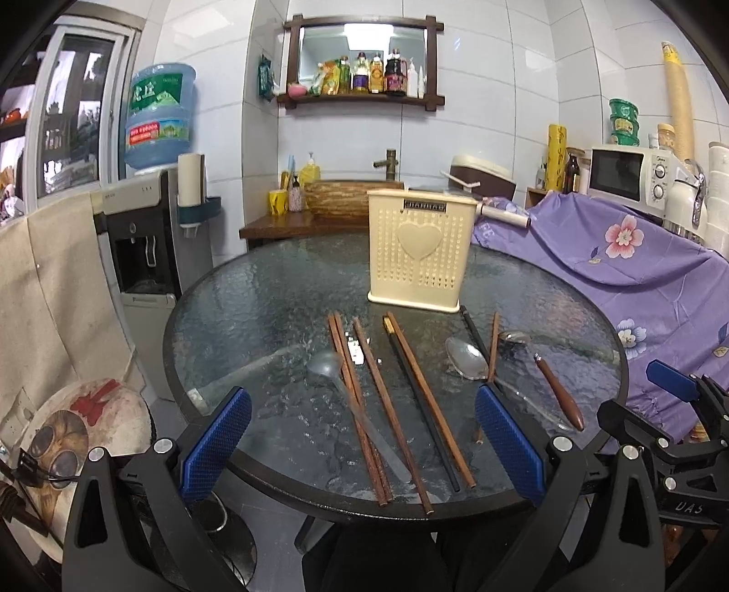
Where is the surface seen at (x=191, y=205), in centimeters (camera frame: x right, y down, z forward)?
(-53.1, -30.9, 70.0)

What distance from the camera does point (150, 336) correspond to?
0.836 metres

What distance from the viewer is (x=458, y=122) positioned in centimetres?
107.6

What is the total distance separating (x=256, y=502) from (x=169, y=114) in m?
1.283

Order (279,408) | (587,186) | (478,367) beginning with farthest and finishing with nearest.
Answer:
(587,186) → (478,367) → (279,408)

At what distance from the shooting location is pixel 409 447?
0.189 m

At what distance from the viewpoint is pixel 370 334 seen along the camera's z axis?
328 mm

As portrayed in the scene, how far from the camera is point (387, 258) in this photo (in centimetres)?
36.9

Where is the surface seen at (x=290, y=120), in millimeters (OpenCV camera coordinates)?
(-353, -890, 1094)

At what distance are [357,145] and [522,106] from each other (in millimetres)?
910

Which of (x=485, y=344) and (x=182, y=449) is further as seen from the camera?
(x=485, y=344)

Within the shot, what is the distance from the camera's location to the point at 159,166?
0.649 meters

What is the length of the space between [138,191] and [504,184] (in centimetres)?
135.5

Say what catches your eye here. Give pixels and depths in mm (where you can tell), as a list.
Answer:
- cream holder (419, 255): 353 mm
- round glass desk (219, 319)

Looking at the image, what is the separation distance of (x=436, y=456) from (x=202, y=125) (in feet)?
3.854

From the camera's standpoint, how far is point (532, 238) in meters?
0.790

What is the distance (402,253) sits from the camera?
361 mm

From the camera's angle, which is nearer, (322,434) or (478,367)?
(322,434)
